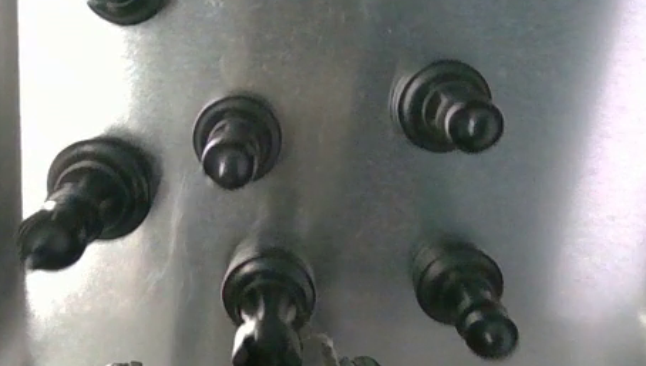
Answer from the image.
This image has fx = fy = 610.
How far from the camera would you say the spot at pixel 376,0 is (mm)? 107
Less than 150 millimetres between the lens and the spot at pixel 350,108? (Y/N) Y
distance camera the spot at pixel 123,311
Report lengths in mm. 120
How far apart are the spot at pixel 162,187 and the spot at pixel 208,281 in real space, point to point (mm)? 21
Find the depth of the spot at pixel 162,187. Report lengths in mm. 113
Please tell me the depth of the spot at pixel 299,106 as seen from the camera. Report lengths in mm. 111
